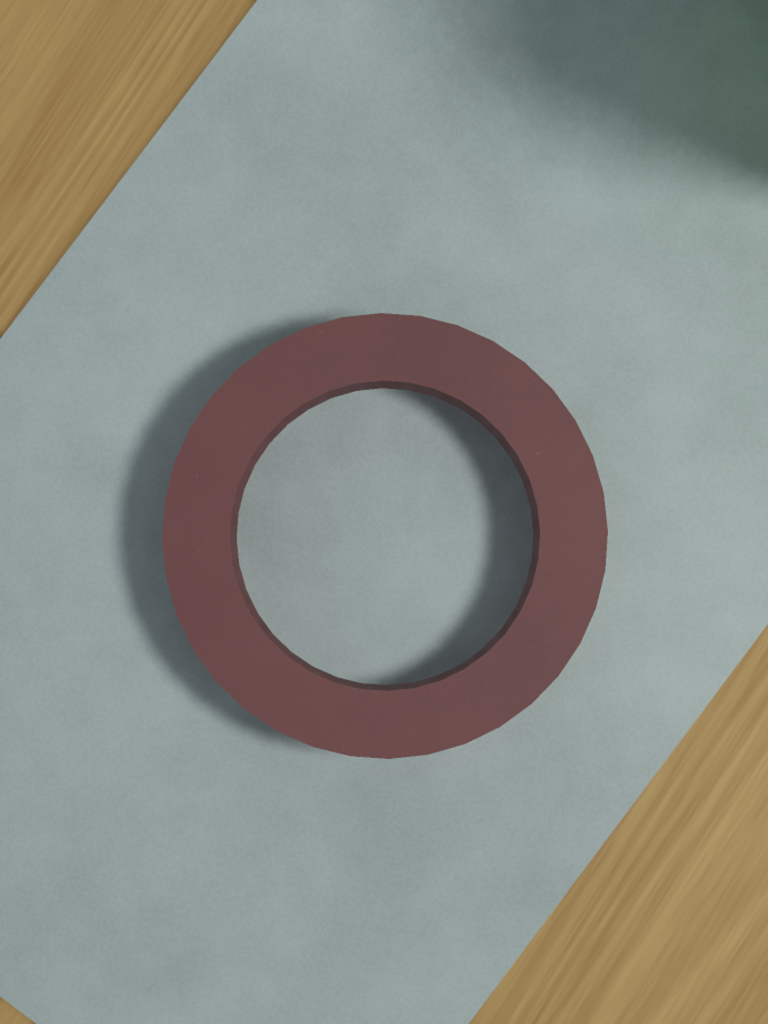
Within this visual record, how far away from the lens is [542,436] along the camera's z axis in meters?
0.522

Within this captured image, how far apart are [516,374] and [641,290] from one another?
1.87 inches

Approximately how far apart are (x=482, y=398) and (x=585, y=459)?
0.029 metres

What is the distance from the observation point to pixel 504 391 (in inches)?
20.57

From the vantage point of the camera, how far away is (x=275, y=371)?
523mm

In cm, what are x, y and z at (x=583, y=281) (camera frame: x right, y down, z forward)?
(5.1, -5.9, 54.7)

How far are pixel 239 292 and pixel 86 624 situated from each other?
0.094 meters

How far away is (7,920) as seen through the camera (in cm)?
54.4

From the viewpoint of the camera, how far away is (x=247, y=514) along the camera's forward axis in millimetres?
546

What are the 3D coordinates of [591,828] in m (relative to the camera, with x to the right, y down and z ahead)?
(0.053, 0.081, 0.544)

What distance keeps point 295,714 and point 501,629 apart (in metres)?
0.059

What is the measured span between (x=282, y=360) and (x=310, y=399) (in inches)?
0.46

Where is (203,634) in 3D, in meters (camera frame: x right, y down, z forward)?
(-0.044, 0.030, 0.521)

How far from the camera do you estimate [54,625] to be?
54.5 centimetres

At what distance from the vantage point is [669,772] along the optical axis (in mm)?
546

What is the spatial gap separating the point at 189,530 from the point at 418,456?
64 millimetres

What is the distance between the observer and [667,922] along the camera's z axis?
21.47 inches

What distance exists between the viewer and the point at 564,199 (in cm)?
54.8
